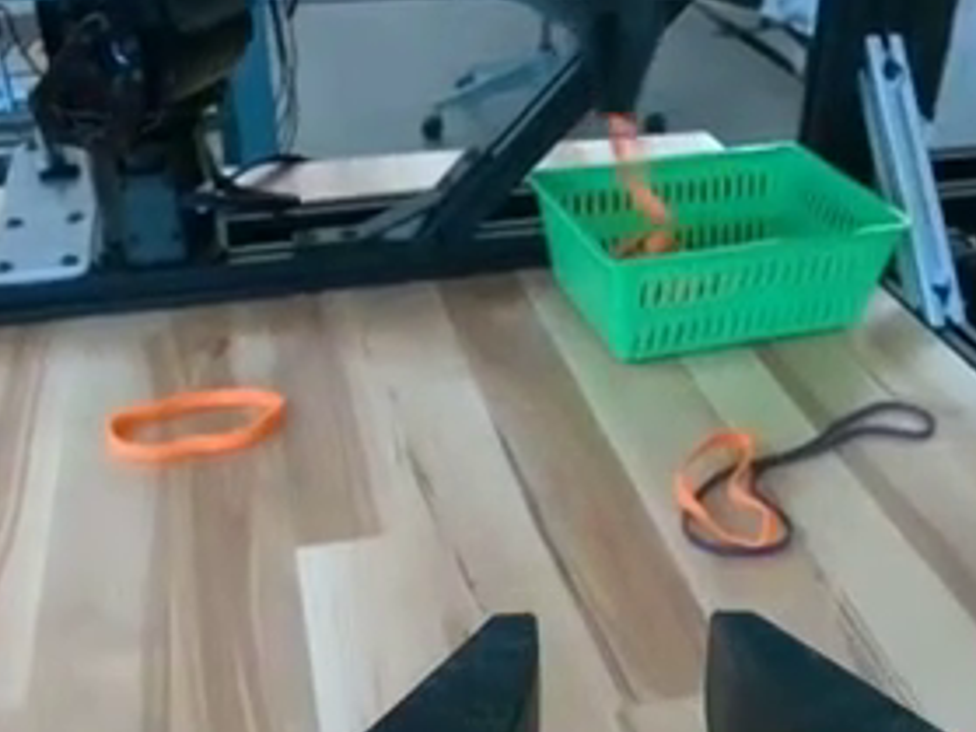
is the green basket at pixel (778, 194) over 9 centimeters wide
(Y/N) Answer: Y
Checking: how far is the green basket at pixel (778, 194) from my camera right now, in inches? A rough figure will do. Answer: Roughly 24 inches
